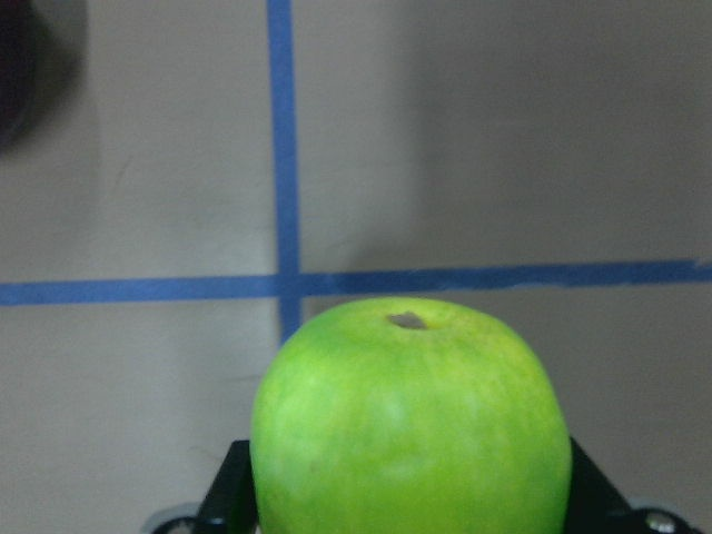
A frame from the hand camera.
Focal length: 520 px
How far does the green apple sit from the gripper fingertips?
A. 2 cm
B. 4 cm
B.
